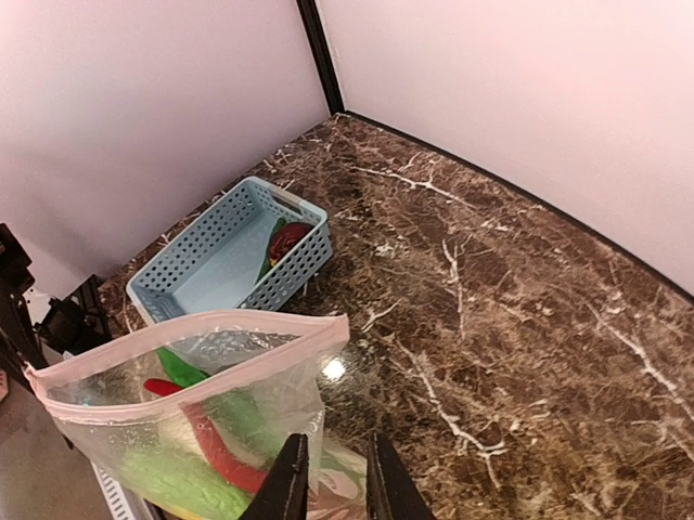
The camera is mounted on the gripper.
Determine the axial distance between the fingertips and the pale pink zipper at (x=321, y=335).

102 millimetres

How far left or right of the fingertips is the pale pink zipper?

left 9 millimetres

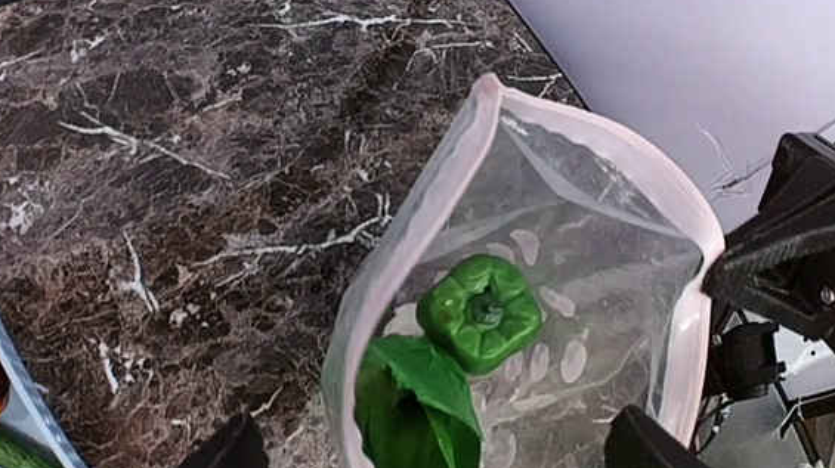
Determine the axial distance between the fingertips and the light blue basket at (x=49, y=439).

63 millimetres

How far left or right of the fingertips is the light blue basket?

left 220 millimetres

